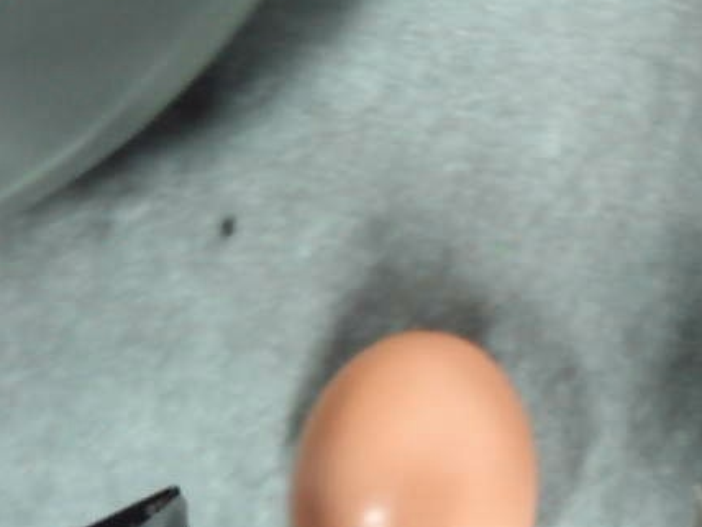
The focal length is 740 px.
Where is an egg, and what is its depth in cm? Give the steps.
Location: (415, 465)
Edges: (291, 503), (535, 503)
Size in the image = 535 − 291 = 244 px
Real size ≈ 4.2 cm
Distance from the camera = focal length × real size ÷ size in the image = 740 × 4.2 ÷ 244 = 12.7 cm
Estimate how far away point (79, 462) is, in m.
0.162
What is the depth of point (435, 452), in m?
0.117
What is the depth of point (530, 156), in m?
0.148
